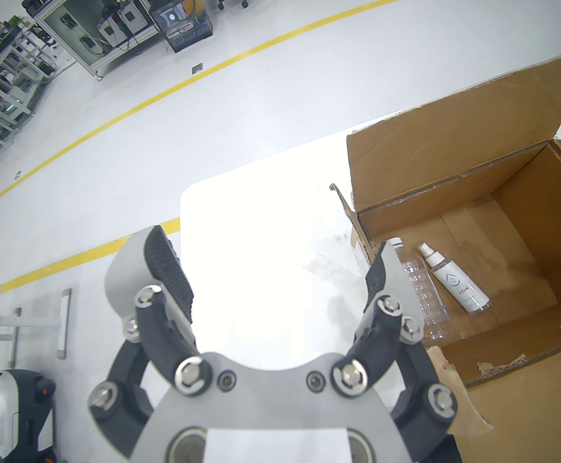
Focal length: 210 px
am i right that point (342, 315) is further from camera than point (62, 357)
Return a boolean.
false
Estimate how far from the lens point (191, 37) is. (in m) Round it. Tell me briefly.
Its depth is about 2.1 m.
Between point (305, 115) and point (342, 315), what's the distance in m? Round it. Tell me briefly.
It's about 1.4 m.
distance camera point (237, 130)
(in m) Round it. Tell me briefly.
It's about 1.5 m away.
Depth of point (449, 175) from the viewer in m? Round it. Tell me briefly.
Around 0.3 m.
